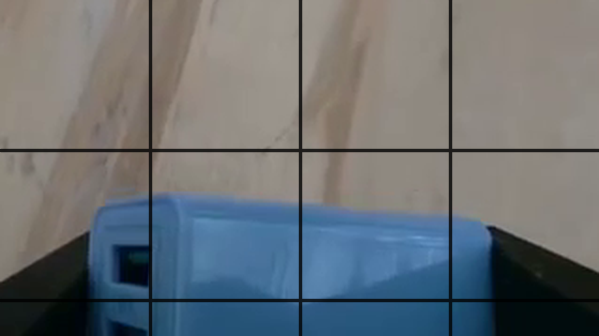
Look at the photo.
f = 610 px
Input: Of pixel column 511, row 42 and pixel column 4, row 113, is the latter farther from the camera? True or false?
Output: false
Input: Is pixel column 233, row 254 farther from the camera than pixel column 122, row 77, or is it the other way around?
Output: pixel column 122, row 77
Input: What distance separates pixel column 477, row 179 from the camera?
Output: 16.0 cm
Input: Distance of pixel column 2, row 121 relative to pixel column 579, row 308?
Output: 13.1 cm
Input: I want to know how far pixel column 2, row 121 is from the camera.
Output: 14.5 cm
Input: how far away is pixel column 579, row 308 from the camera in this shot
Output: 7.7 cm
